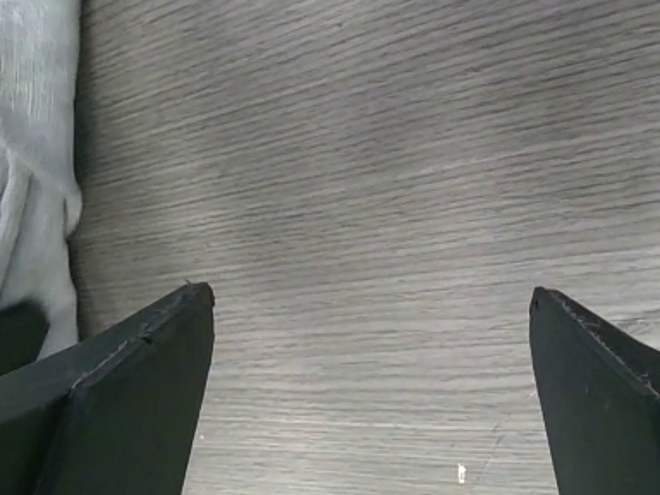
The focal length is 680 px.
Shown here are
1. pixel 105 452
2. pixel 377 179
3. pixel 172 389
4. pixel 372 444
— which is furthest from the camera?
pixel 372 444

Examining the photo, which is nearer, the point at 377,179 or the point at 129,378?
the point at 129,378

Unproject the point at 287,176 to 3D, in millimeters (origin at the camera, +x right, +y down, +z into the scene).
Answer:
(-13, -22, 207)

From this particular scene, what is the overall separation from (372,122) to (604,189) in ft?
0.212

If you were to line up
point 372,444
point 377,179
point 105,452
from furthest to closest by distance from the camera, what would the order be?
point 372,444 > point 377,179 > point 105,452

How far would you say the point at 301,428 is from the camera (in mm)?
252

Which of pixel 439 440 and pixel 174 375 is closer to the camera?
pixel 174 375

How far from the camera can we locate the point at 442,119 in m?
0.176

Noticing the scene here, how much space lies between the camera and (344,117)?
0.622 ft

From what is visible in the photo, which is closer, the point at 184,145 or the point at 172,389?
the point at 172,389

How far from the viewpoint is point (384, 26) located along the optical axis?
17.3 cm

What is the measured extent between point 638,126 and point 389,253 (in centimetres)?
7.9

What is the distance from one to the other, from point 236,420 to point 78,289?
8.2 cm

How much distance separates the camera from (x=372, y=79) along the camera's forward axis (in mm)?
181

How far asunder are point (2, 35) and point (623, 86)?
0.592ft

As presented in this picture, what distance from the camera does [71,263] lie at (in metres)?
0.272

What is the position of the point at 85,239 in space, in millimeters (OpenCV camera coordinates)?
(-93, -3, 263)

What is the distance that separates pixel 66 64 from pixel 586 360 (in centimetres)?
18.5

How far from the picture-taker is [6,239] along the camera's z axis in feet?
0.768

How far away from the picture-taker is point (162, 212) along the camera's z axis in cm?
23.8

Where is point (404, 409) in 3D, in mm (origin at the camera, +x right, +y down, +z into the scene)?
(25, 54, 225)

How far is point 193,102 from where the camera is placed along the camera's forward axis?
21.2 centimetres

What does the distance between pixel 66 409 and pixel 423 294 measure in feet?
0.433
